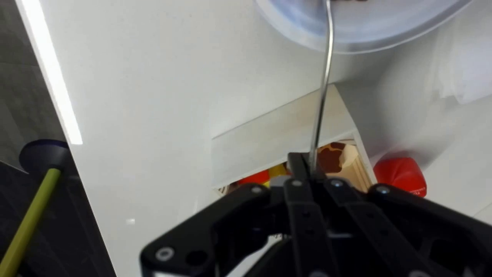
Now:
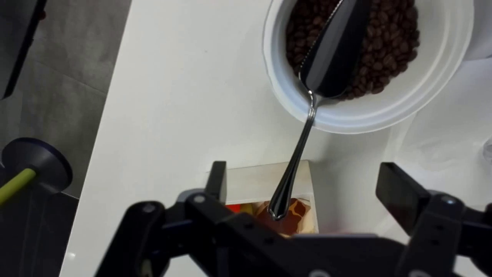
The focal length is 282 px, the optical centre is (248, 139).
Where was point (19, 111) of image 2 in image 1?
[12, 119]
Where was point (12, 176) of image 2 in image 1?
[41, 179]
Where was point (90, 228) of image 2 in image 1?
[119, 227]
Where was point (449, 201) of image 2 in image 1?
on the gripper
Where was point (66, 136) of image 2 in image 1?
hidden
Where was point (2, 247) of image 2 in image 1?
[68, 237]
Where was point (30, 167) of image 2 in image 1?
[52, 167]
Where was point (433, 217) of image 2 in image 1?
on the gripper
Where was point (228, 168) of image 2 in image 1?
[238, 125]
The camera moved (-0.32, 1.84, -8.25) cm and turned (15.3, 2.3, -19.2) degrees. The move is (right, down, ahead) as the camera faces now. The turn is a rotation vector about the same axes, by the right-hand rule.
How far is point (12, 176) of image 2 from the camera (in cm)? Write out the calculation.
Match in image 1: (41, 179)
Lens distortion: small
Without the rotation = (41, 179) rotated by (-15.3, -2.3, 19.2) degrees = (-1, 181)
Disparity in x = -1 - 12 = -13 px
Pixels from centre = -1 - 248 = -249 px
Depth = (focal length * move right - pixels from centre * move ahead) / disparity = (282 * (-0.32) - (-249) * (-8.25)) / (-13) = (-90.24 - 2054.25) / (-13) = -2144.49 / (-13) = 165.0 cm
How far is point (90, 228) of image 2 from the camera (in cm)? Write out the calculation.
Match in image 1: (119, 227)
Lens distortion: small
Without the rotation = (119, 227) rotated by (-15.3, -2.3, 19.2) degrees = (52, 262)
Disparity in x = 52 - 90 = -38 px
Pixels from centre = 52 - 248 = -196 px
Depth = (focal length * move right - pixels from centre * move ahead) / disparity = (282 * (-0.32) - (-196) * (-8.25)) / (-38) = (-90.24 - 1617) / (-38) = -1707.24 / (-38) = 44.9 cm
